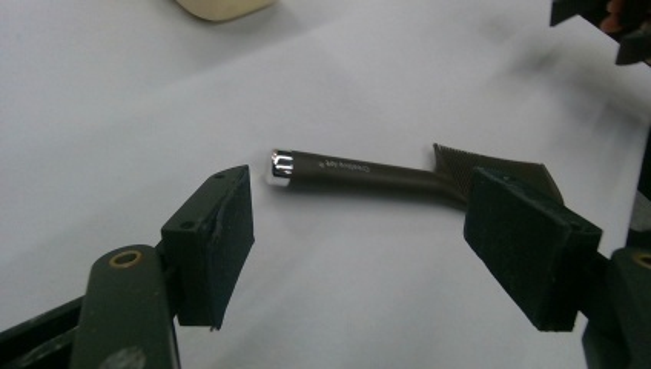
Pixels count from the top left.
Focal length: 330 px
Query: Guess how far the surface at (158, 159) is from the lens.
Result: Around 166 mm.
Query: Using depth, how far is the surface at (327, 39) from the surface at (60, 232)?
Result: Around 209 mm.
Query: Taking depth into account, what's the distance between the surface at (149, 120) and the surface at (158, 159)?
Result: Around 24 mm.
